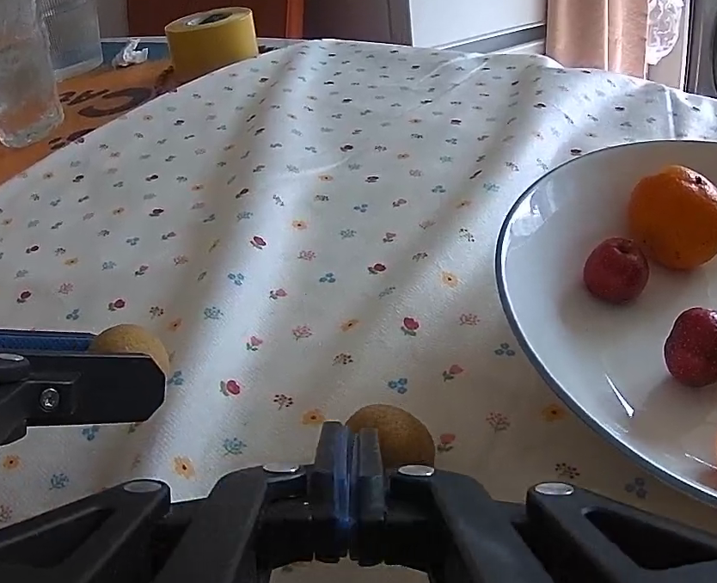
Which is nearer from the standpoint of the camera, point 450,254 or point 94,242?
point 450,254

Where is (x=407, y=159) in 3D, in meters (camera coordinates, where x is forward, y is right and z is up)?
(0.362, 0.028, 0.075)

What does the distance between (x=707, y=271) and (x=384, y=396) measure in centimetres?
14.8

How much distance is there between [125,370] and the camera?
0.497 ft

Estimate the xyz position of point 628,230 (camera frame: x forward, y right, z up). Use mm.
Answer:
(260, 116, 26)

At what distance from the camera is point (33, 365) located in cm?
13.2

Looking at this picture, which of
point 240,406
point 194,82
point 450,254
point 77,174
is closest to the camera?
point 240,406

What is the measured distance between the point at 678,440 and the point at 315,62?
0.44 meters

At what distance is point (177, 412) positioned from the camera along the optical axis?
0.21m

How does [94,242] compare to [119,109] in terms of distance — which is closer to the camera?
[94,242]

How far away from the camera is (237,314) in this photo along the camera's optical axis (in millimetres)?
252

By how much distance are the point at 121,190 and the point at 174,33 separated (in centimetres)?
22.5

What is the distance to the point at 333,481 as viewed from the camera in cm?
10.3

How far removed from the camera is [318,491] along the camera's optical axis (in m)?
0.10

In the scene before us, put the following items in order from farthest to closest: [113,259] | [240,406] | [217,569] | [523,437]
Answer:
[113,259] → [240,406] → [523,437] → [217,569]

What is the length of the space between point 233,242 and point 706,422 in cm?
20.7

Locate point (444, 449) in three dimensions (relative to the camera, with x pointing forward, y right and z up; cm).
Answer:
(19.9, 2.7, -5.0)

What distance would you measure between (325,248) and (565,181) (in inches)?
4.44

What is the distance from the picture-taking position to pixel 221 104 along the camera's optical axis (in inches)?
17.99

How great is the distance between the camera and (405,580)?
0.537 feet

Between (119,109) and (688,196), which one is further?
(119,109)

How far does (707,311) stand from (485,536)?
15.4 centimetres

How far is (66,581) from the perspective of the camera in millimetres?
60
